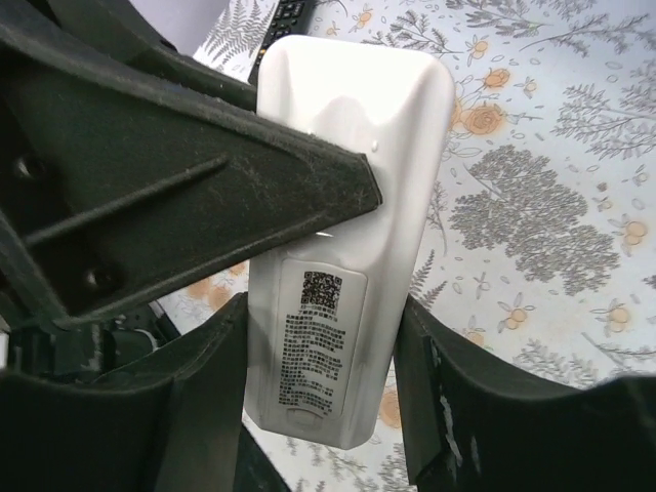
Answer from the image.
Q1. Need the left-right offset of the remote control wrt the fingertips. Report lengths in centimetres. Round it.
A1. 4 centimetres to the left.

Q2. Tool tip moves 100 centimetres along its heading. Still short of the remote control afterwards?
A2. No.

